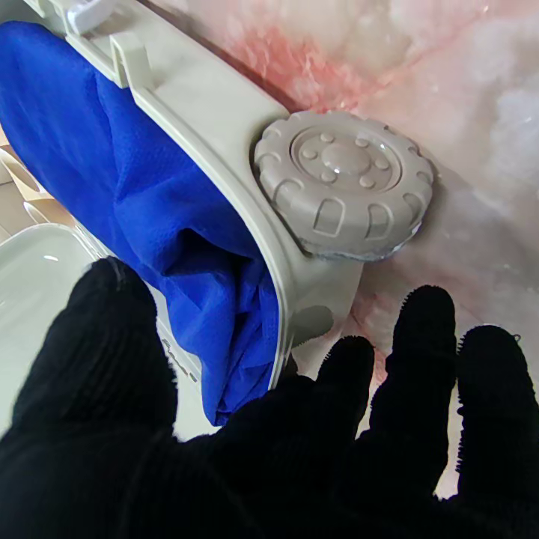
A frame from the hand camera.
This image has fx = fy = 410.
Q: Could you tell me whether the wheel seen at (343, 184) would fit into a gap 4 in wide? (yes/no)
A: yes
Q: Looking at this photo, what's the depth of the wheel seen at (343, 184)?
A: Around 11.8 cm.
